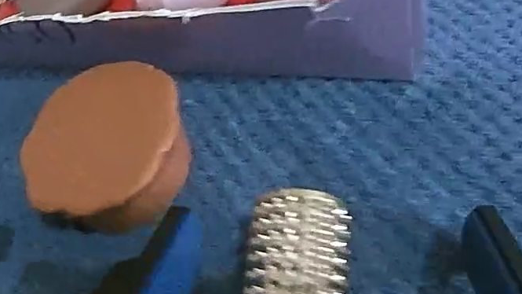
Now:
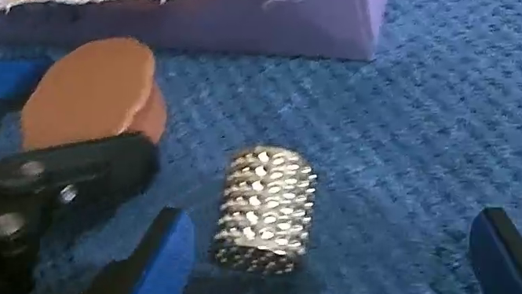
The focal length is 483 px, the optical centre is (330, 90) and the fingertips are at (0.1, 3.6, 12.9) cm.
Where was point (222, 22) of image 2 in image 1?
[251, 42]
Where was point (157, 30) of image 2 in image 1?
[169, 51]
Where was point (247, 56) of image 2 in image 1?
[276, 79]
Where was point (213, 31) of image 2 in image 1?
[237, 51]
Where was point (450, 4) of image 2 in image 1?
[488, 17]
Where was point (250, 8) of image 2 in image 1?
[289, 27]
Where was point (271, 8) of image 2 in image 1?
[315, 27]
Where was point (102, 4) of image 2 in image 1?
[108, 23]
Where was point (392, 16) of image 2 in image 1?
[429, 32]
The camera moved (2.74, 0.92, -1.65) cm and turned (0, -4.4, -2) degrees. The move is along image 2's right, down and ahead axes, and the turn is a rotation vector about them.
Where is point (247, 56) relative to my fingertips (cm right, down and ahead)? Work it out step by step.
In image 1: (276, 79)
Lens distortion: small
Without the rotation = (276, 79) rotated by (0, 4.4, 2) degrees = (314, 78)
Parallax in x = 314 - 247 = 67 px
Pixels from centre = 314 - 330 = -16 px
Depth = (focal length × move right - pixels from centre × move ahead) / parallax = (483 × 2.74 - (-16) × (-1.65)) / 67 = (1323.42 - 26.4) / 67 = 1297.02 / 67 = 19.4 cm
Right of the camera = (x - centre x) × depth / focal length = (247 - 330) × 19.4 / 483 = -3.3 cm
Down from the camera = (y - centre y) × depth / focal length = (56 - 90) × 19.4 / 483 = -1.4 cm
From the fingertips = (right, down, depth) - fingertips = (-3.3, -1.4, 19.4) - (0.1, 3.6, 12.9) = (-3.4, -5.0, 6.5) cm
Between the fingers? no
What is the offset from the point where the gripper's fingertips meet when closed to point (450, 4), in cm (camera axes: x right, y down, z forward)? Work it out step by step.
In image 1: (488, 17)
Lens distortion: small
Without the rotation = (488, 17) rotated by (0, 4.4, 2) degrees = (533, 21)
Parallax in x = 533 - 450 = 83 px
Pixels from centre = 533 - 330 = 203 px
Depth = (focal length × move right - pixels from centre × move ahead) / parallax = (483 × 2.74 - 203 × (-1.65)) / 83 = (1323.42 - (-334.95)) / 83 = 1658.37 / 83 = 20.0 cm
Right of the camera ≈ 5.2 cm
Down from the camera ≈ -3.7 cm
From the fingertips = (right, down, depth) - fingertips = (5.2, -3.7, 20.0) - (0.1, 3.6, 12.9) = (5.1, -7.3, 7.1) cm
Between the fingers? no
